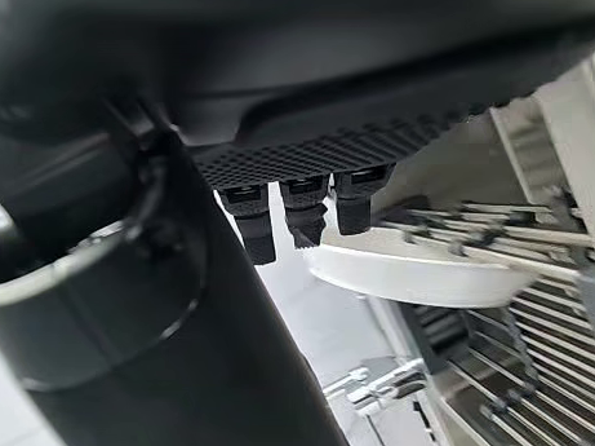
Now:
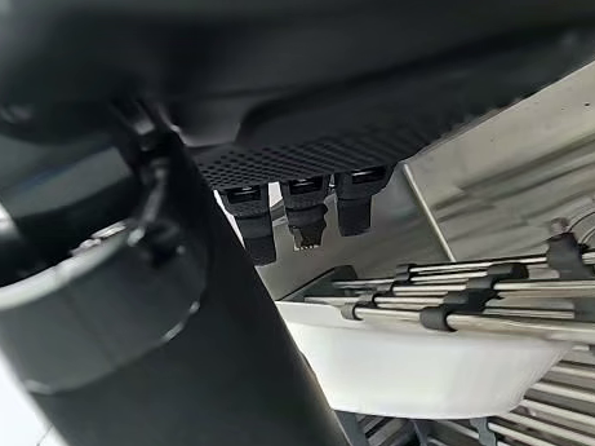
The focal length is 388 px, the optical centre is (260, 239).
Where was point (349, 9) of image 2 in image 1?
on the gripper
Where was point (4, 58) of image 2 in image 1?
on the gripper
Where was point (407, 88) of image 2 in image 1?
on the gripper
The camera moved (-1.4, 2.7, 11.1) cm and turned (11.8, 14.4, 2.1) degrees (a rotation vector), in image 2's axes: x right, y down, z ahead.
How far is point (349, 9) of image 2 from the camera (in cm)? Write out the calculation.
Match in image 1: it moves with the camera, so can't triangulate
Depth by eye ≈ 4.7 cm
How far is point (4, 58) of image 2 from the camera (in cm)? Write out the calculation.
Match in image 1: it moves with the camera, so can't triangulate
Depth by eye ≈ 4.5 cm
